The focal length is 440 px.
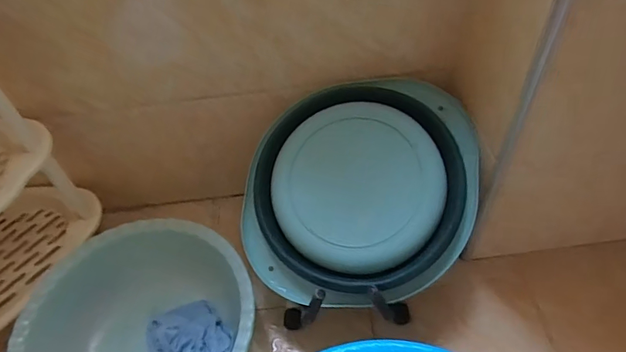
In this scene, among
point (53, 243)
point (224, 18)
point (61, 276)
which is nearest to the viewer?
point (224, 18)

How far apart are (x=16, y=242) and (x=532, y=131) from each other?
3.088 feet

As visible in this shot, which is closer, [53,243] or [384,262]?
[384,262]

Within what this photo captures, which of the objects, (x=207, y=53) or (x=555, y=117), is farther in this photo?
(x=207, y=53)

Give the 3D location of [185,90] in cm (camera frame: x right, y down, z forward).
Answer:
(-22.8, -15.2, 79.4)

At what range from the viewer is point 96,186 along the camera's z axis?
3.085ft

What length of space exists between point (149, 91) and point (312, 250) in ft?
1.328

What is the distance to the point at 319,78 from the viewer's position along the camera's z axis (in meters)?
0.803

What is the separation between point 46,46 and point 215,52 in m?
0.271

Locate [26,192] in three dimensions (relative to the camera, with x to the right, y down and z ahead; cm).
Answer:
(-60.5, 3.4, 93.7)

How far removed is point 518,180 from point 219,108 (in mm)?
534

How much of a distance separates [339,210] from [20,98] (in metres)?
0.599

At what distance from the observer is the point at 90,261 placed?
0.784 meters

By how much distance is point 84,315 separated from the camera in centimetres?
77.6

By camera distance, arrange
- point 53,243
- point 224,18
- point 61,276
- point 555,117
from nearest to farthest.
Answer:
point 555,117 < point 224,18 < point 61,276 < point 53,243

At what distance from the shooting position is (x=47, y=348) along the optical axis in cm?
73.2

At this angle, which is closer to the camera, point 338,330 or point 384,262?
point 384,262

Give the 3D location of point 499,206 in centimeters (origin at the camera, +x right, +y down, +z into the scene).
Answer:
(31.9, 5.3, 76.1)

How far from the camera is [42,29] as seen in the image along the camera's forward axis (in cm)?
69.7

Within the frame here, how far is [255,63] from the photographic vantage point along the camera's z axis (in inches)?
29.74

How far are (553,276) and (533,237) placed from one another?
3.02 inches

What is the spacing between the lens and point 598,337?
0.737m

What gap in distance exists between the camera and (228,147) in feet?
2.954
